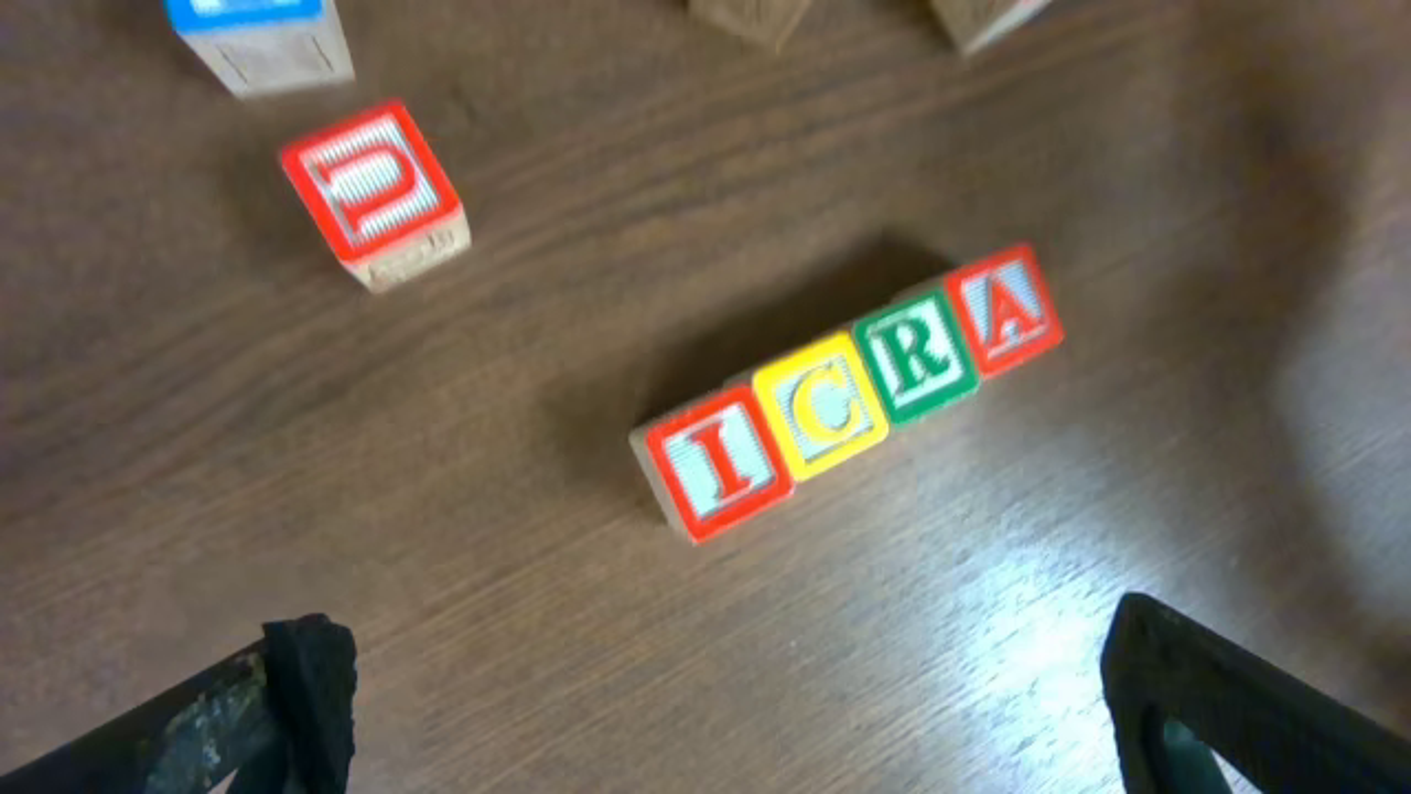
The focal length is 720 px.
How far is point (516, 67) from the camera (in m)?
0.20
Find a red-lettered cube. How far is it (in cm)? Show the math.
Position in the image: (708, 451)
Opposite edges: (656, 492), (772, 438)
Size in the image = √((772 - 656)² + (492 - 438)²) = 128 px
True size ≈ 3.2 cm
Distance = focal length × true size / size in the image = 720 × 3.2 / 128 = 18.0 cm
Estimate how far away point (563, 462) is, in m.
0.20
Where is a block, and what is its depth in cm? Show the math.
Position in the image: (364, 173)
Opposite edges: (320, 230), (434, 164)
Size in the image = √((434 - 320)² + (230 - 164)²) = 132 px
True size ≈ 2.9 cm
Distance = focal length × true size / size in the image = 720 × 2.9 / 132 = 15.8 cm
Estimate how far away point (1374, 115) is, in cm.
27.6
